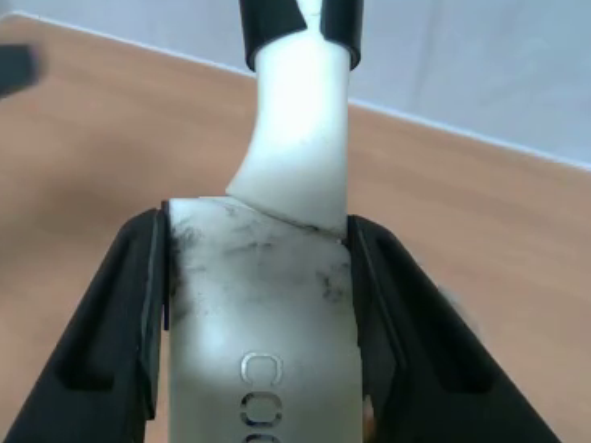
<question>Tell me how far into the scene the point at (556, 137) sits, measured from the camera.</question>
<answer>71.2cm.</answer>
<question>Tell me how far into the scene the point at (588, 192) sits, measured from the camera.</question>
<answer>66.6cm.</answer>
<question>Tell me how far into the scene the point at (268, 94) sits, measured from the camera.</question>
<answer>13.3cm.</answer>
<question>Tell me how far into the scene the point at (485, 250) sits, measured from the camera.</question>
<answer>59.6cm.</answer>
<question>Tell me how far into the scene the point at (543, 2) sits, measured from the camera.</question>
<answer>62.2cm.</answer>
